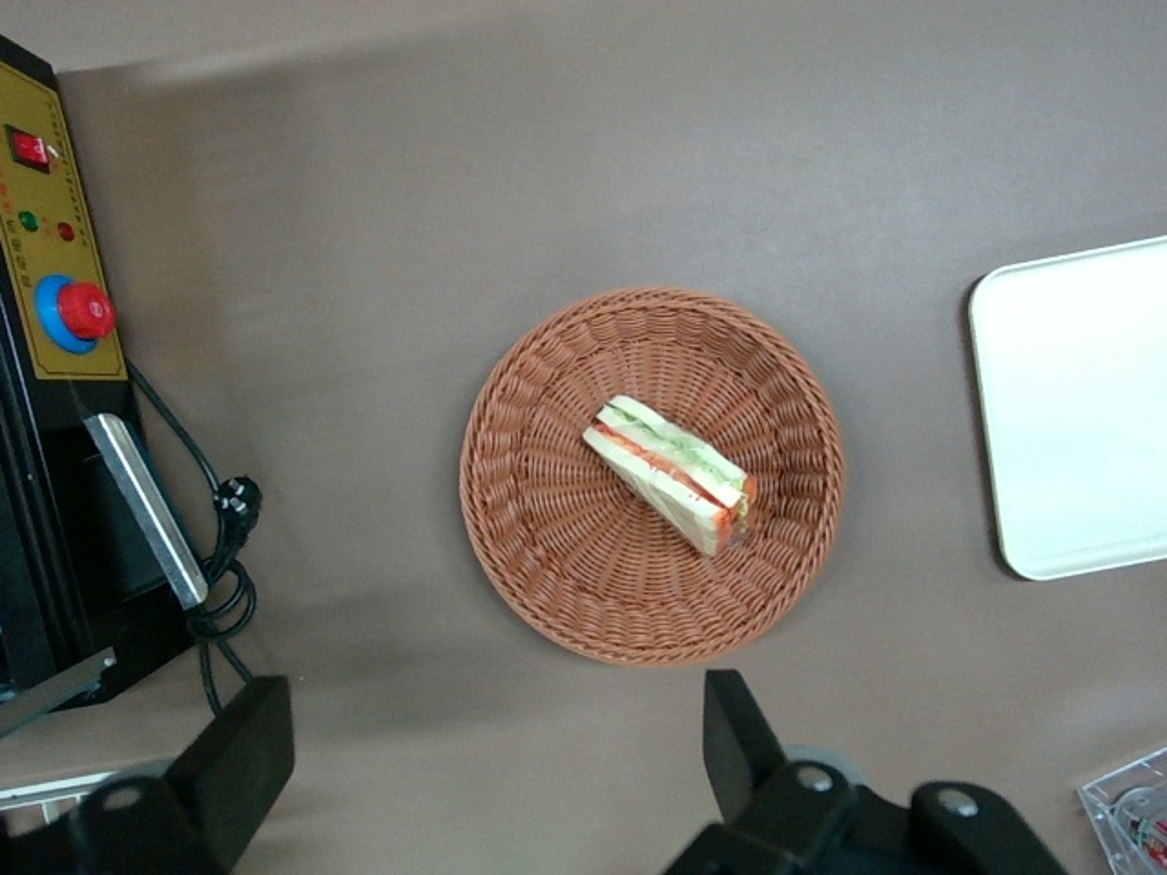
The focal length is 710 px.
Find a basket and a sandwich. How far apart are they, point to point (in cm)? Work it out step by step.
Basket: at (547, 584), depth ≈ 57.2 cm
Sandwich: at (668, 474), depth ≈ 49.5 cm
Offset in the image plane ≈ 12.7 cm
Depth offset = 57.2 − 49.5 = 7.7 cm
Straight-line distance = √(offset in the image plane² + depth offset²) = √(12.7² + 7.7²) = 14.9 cm
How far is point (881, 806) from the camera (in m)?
0.106
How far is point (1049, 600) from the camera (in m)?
0.603
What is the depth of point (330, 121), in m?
0.572
